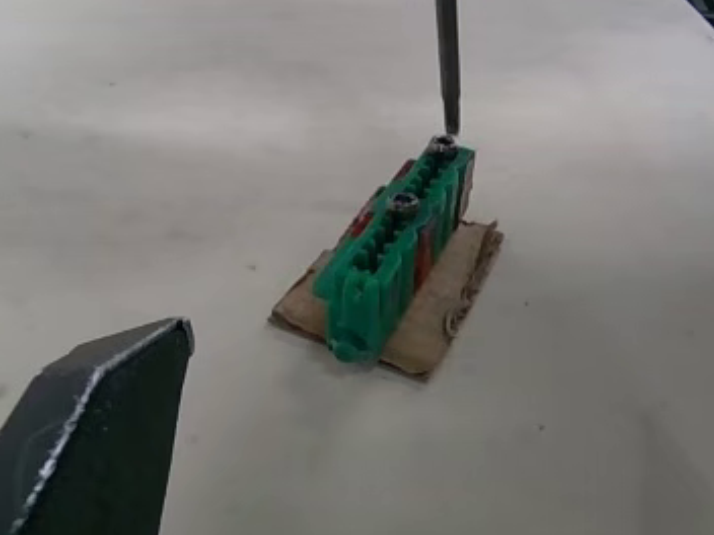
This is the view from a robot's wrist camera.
Question: Could you estimate how far the small green block near (x=396, y=246) is from the camera? (Unit: cm)
Answer: 12.0

Question: If I drew a straight line from the small green block near (x=396, y=246) to the spot at (x=102, y=94), how long would it be? (Unit: cm)
Answer: 9.8

Question: The spot at (x=193, y=284) and the spot at (x=96, y=456): distance? (Unit: cm)
Answer: 6.6

Question: How far back from the lens is the spot at (x=532, y=207)? (Unit: cm)
Answer: 15.7

Question: Give me the depth of the spot at (x=435, y=146). (Unit: cm)
Answer: 14.0

Question: The spot at (x=615, y=53) is less than 50 centimeters from camera, true? Yes or no?
Answer: yes

